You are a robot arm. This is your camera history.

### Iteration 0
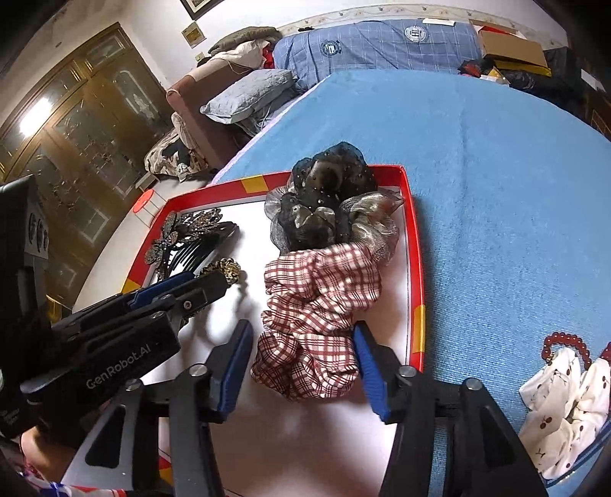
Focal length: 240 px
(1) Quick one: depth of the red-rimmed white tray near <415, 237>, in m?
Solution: 0.129m

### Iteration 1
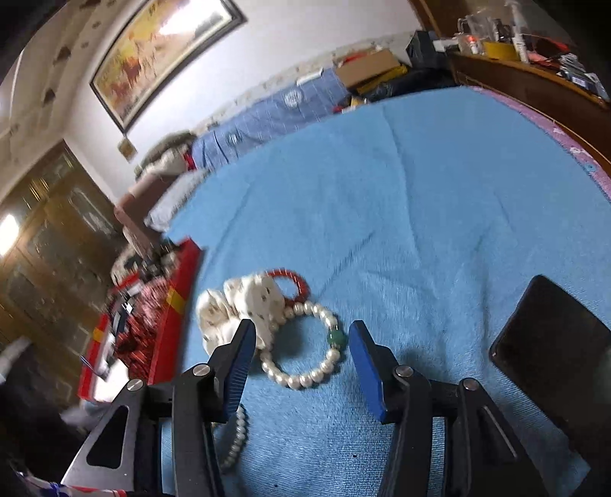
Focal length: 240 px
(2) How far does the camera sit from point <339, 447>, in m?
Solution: 0.111m
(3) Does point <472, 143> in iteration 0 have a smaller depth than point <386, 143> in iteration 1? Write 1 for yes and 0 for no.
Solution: 1
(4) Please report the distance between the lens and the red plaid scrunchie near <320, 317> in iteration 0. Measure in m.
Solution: 0.110m
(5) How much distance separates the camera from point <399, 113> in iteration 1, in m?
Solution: 0.380m
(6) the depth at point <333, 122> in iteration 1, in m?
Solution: 0.496m
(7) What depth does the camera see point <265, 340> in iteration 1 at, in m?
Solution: 0.163m
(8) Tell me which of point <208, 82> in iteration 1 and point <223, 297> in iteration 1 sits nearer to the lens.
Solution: Point <223, 297> in iteration 1
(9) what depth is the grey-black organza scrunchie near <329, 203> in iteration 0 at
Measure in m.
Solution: 0.138m
